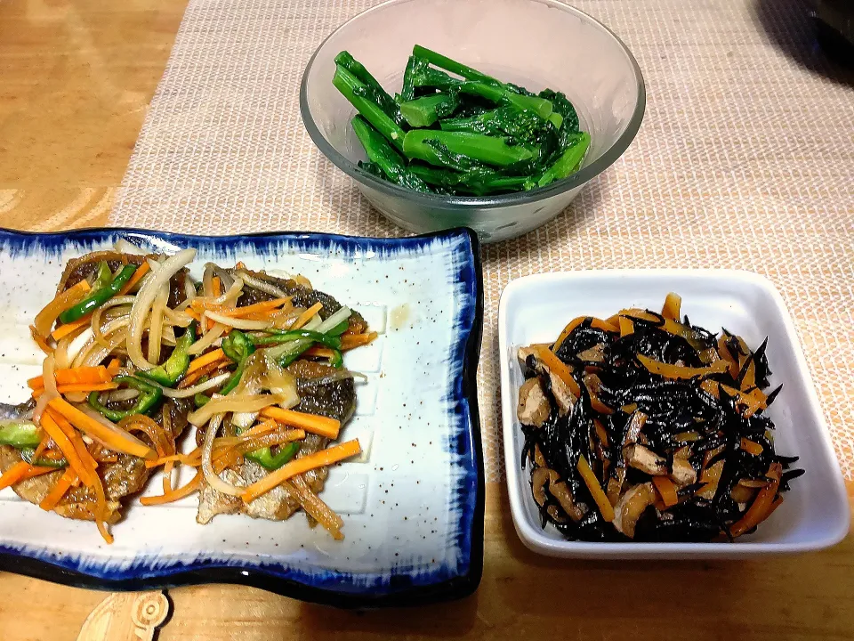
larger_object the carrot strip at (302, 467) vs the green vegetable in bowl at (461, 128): green vegetable in bowl
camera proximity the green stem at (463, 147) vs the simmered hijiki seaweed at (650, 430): simmered hijiki seaweed
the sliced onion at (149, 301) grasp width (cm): 0.7
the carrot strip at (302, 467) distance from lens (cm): 25.3
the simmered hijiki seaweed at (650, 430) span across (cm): 10.3
